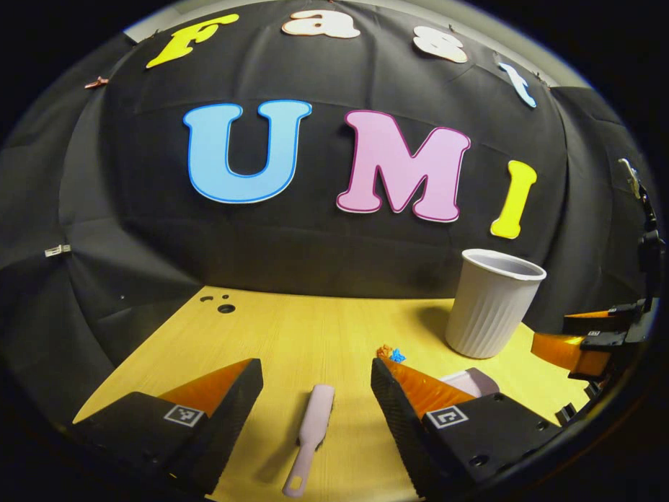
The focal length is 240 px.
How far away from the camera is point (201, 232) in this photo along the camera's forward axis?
0.57m

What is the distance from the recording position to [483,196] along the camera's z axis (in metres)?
0.59

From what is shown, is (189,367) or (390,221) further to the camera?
(390,221)

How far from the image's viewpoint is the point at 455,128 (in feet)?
1.69

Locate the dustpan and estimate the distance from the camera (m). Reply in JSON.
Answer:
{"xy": [473, 382], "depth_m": 0.348}

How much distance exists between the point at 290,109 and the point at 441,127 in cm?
40.8

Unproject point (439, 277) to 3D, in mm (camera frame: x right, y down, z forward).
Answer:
(351, 96, 708)

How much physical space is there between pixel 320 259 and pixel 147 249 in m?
0.55

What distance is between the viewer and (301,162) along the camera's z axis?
20.60 inches

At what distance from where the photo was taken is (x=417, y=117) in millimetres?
496

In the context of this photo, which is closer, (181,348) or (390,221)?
(181,348)

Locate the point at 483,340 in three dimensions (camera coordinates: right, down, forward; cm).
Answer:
(34.8, 22.5, 41.2)

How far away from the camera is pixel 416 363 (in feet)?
1.45

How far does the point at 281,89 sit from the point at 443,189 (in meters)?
0.53

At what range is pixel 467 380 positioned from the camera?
35.9 centimetres

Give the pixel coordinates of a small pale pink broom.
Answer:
(310, 435)

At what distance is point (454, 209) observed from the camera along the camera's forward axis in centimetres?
60.3

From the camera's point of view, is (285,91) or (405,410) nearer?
(405,410)

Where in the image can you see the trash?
[400,359]

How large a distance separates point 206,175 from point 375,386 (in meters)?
0.60

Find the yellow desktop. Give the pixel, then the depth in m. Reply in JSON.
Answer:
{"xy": [293, 333], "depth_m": 0.528}
